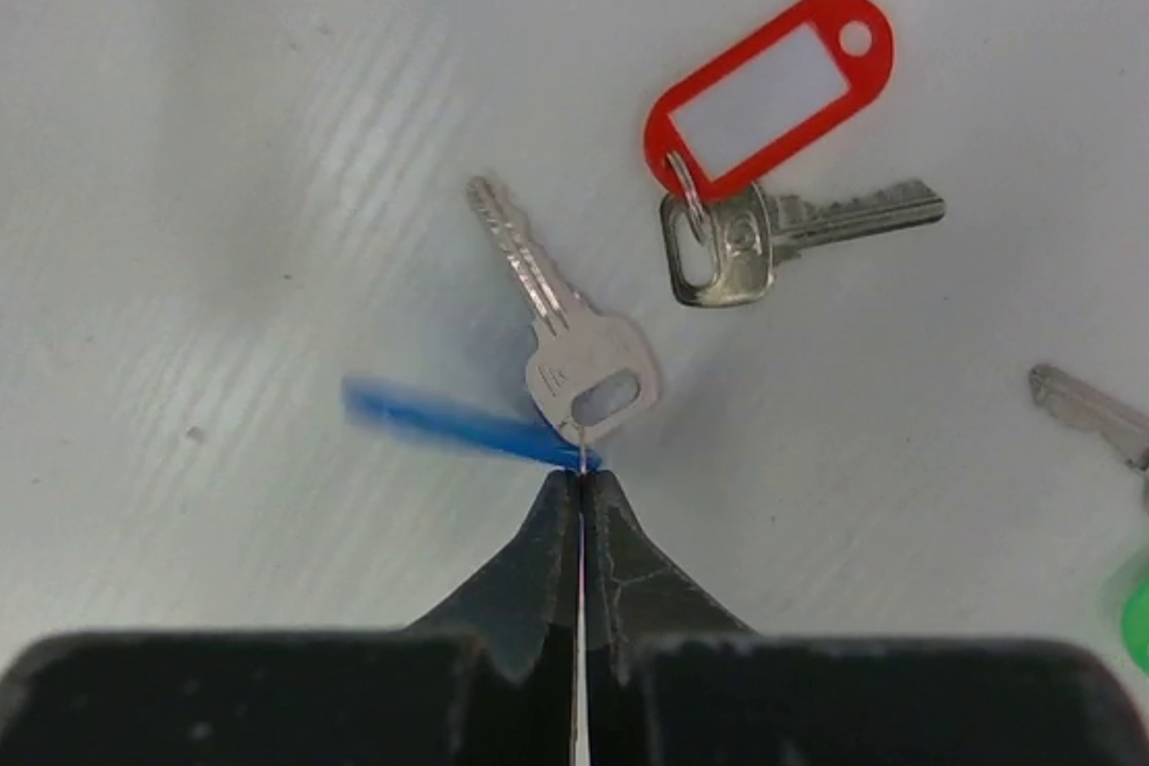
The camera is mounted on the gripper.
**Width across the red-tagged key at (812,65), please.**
0.9 in

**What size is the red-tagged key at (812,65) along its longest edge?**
1.9 in

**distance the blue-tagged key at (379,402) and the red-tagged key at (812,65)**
4.0 in

